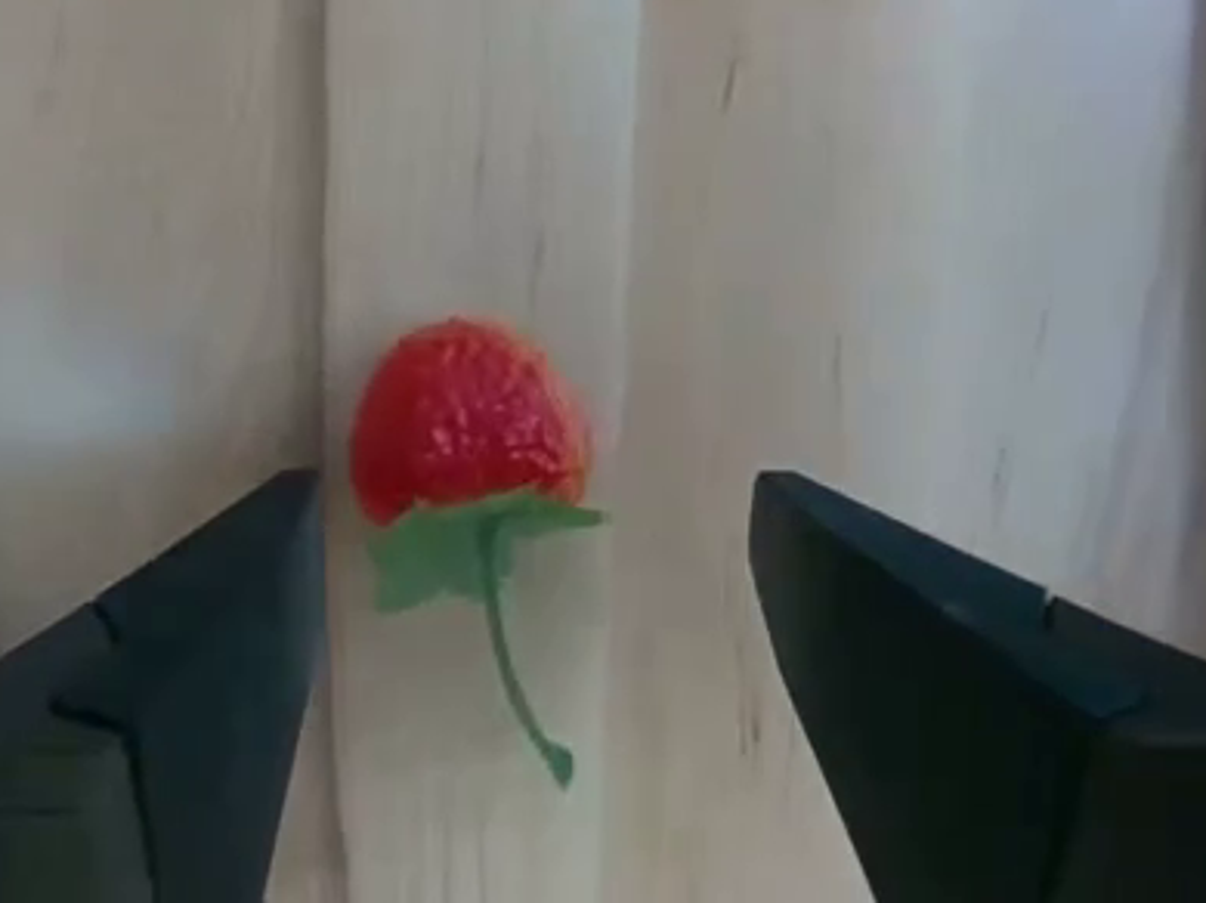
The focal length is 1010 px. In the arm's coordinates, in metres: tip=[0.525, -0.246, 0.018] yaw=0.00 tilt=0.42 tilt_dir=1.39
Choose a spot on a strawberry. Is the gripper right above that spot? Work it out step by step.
Strawberry: at (471, 422)
Where the gripper would land: (560, 506)
Error right in the picture: about -0.011 m
Error up in the picture: about 0.010 m
Picture right, in the arm's axes = (cos(yaw), sin(yaw)) = (cos(0.00), sin(0.00)) = (1.000, 0.000)
Picture up, in the arm's axes = (-sin(yaw), cos(yaw)) = (0.000, 1.000)
Move = error right * picture right + error up * picture up = -0.011 * (1.000, 0.000) + 0.010 * (0.000, 1.000) = (-0.011, 0.010) m
Target = tip + move = (0.525, -0.246) + (-0.011, 0.010) = (0.514, -0.236) m
Length of the move = sqrt((-0.011)^2 + 0.010^2) = 0.015 m
Lined up (within 0.02 m)? 0.015 < 0.02, so yes
